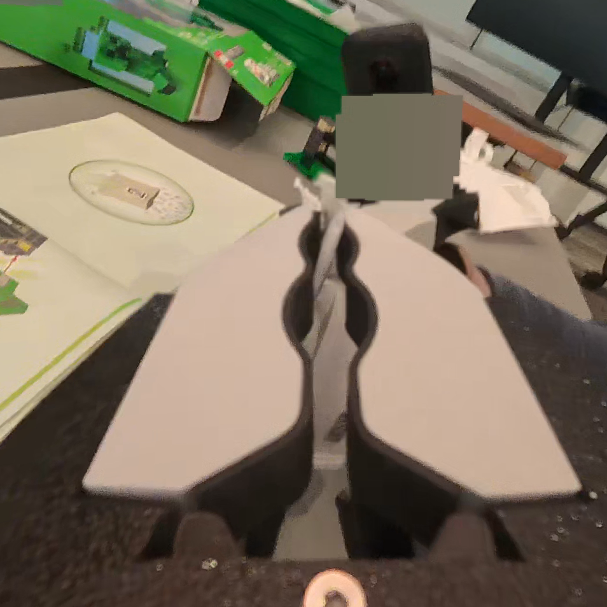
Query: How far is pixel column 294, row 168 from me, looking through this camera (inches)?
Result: Its depth is about 21.0 in.
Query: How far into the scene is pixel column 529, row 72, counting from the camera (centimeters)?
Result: The camera is 377.1 cm from pixel column 529, row 72.
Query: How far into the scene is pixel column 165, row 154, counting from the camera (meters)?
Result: 0.430 m.
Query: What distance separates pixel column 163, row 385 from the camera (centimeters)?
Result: About 8.1 cm.
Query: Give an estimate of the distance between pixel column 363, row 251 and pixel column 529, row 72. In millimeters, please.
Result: About 4467 mm, straight-line.
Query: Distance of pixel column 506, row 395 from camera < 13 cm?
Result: Yes.
